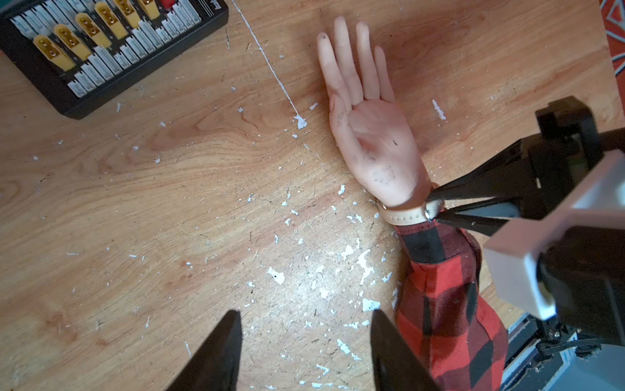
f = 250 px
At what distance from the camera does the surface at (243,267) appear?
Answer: About 9.0 inches.
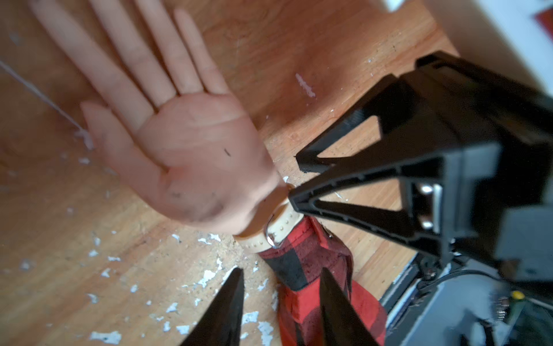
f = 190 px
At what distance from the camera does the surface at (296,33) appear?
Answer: About 7.1 inches.
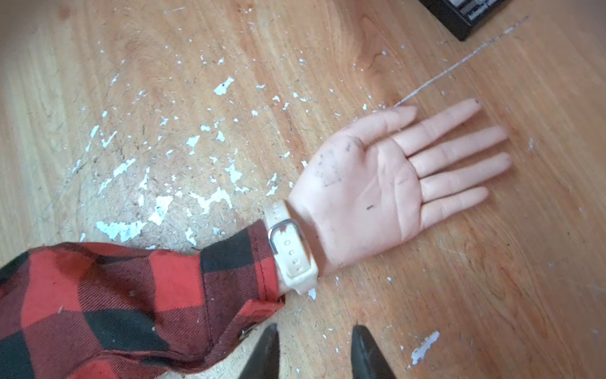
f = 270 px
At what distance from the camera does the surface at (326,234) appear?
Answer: About 6.9 inches.
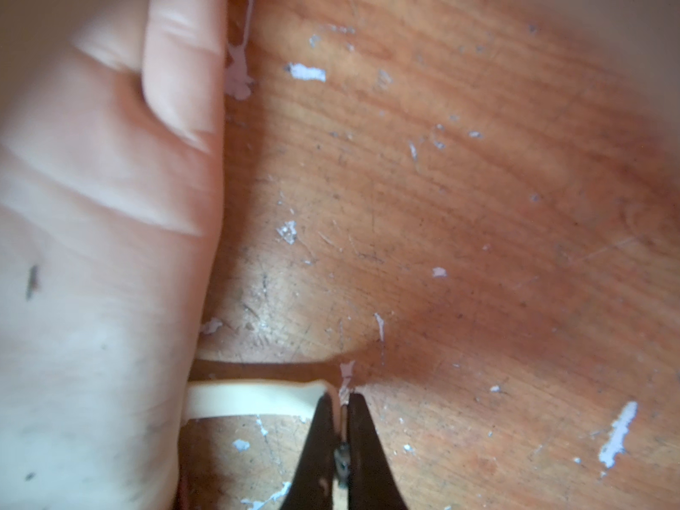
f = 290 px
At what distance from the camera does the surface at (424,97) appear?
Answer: About 3.2 inches.
